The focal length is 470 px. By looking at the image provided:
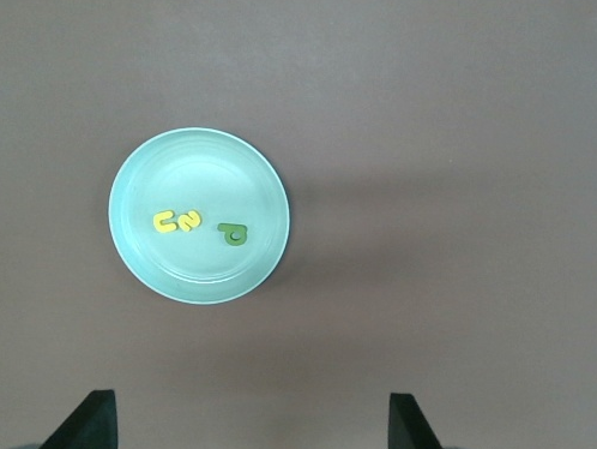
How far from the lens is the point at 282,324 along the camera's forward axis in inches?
22.18

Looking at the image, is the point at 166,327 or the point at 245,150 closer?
the point at 245,150

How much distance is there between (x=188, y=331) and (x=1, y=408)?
276mm

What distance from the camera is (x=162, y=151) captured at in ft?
1.663

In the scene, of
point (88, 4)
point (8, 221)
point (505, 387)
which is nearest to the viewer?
point (88, 4)

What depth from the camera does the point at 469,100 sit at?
51.0cm

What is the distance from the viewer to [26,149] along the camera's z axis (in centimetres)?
51.4

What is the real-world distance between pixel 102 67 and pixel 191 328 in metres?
0.314

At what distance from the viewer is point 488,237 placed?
1.781ft

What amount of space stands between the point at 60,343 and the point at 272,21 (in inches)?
18.06

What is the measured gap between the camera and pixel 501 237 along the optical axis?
0.543m

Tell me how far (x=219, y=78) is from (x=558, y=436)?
613mm

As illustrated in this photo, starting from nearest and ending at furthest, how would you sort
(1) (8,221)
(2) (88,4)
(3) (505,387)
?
(2) (88,4), (1) (8,221), (3) (505,387)

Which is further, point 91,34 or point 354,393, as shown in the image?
point 354,393

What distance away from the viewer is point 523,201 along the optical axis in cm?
53.5

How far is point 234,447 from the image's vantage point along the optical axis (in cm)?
60.1

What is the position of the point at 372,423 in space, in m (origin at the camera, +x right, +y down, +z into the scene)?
(0.095, 0.257, 0.593)

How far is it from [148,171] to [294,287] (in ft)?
0.704

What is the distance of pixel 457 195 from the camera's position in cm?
53.2

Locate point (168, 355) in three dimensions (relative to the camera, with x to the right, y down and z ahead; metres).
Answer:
(-0.163, 0.164, 0.572)

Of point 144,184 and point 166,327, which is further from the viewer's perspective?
point 166,327

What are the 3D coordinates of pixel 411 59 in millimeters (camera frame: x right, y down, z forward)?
(120, -175, 499)

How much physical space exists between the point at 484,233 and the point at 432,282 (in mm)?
83
